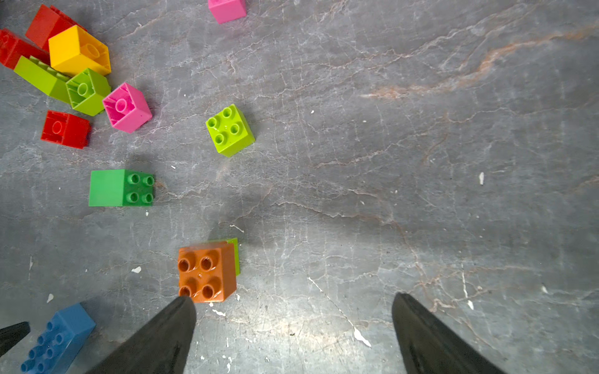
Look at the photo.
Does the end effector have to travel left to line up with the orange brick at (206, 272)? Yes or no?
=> Yes.
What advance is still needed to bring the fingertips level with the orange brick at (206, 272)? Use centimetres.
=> 3.3 centimetres or so.
